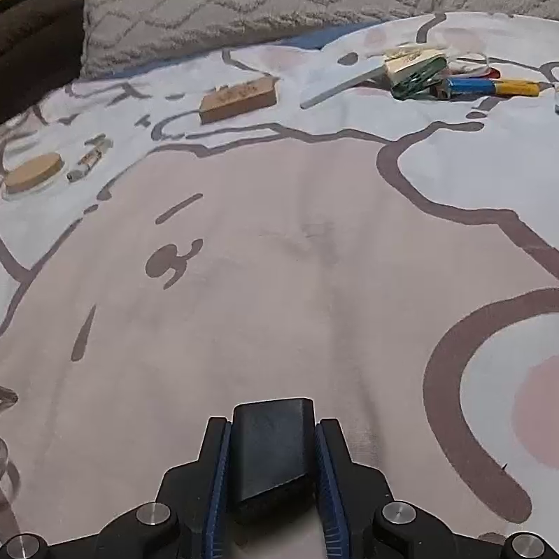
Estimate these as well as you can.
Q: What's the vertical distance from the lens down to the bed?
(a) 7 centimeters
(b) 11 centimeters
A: (b)
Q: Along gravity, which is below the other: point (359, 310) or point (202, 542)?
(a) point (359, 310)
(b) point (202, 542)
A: (a)
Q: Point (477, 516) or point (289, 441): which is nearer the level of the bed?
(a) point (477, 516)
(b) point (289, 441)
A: (a)
